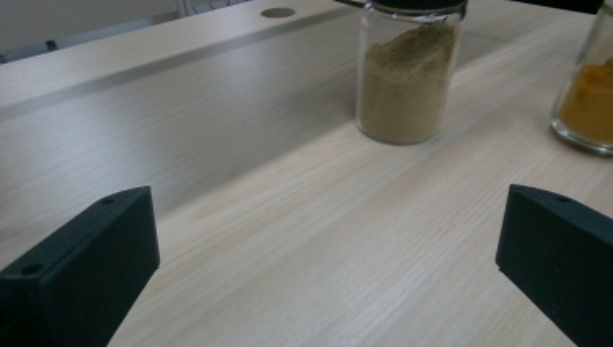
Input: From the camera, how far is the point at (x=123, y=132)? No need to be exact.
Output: ~33 cm
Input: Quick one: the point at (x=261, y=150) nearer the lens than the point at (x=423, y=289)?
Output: nope
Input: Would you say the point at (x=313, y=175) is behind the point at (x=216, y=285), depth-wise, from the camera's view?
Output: yep
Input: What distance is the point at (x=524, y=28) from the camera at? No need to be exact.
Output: ~51 cm
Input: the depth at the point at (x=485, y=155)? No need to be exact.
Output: ~29 cm
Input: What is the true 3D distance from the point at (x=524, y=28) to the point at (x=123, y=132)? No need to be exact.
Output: ~54 cm
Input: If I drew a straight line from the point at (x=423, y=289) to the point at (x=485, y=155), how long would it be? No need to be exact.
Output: ~14 cm
